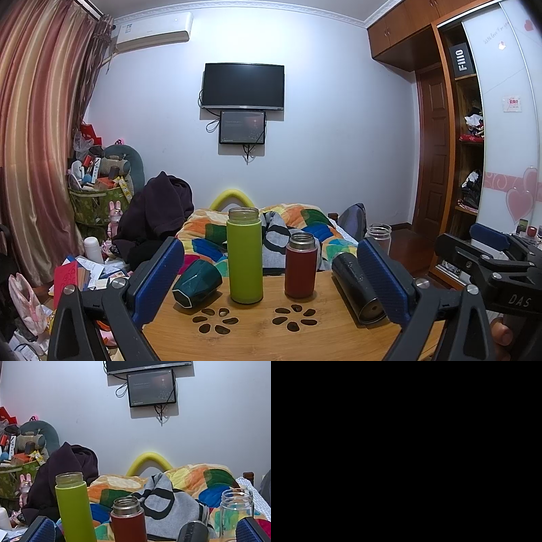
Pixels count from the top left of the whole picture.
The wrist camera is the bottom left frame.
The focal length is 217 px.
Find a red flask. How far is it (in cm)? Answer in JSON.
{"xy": [130, 532], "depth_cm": 36.3}
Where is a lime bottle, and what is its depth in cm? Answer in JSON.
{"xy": [77, 520], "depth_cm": 38.1}
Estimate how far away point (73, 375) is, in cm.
189.7
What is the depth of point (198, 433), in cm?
183.8
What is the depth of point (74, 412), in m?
1.973
